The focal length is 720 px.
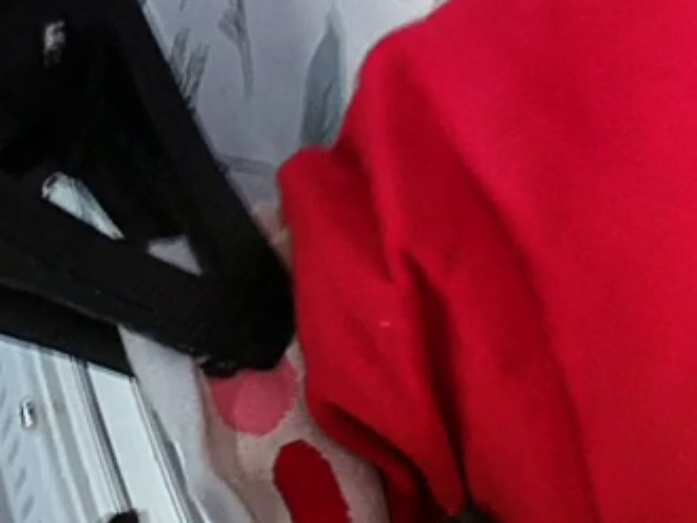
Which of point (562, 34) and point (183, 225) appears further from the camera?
point (183, 225)

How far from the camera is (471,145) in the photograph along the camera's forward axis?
100 mm

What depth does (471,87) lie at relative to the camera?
10.0 centimetres

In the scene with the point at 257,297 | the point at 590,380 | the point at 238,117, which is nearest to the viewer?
the point at 590,380

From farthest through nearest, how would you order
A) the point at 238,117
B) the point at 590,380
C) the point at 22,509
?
the point at 22,509, the point at 238,117, the point at 590,380

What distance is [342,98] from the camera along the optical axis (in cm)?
13.5

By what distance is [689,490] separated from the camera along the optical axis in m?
0.079

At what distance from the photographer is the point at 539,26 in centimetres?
9.8

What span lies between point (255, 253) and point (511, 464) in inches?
2.15

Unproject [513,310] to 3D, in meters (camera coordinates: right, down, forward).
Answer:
(0.023, 0.007, 0.097)

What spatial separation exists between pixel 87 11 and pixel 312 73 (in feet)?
0.154

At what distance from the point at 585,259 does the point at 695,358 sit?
20 millimetres

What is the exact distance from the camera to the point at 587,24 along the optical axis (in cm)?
9.4

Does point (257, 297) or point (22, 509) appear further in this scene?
point (22, 509)

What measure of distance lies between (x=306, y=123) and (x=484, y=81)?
0.051m

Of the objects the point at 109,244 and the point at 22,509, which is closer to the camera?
the point at 109,244

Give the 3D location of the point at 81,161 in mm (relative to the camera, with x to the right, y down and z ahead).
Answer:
(-55, -20, 142)

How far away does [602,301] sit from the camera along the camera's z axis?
9.0 centimetres

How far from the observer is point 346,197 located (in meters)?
0.105

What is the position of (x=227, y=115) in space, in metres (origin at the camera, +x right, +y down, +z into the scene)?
(-0.028, -0.033, 0.161)

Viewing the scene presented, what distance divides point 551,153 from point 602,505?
4.7 cm

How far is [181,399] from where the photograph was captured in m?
0.107
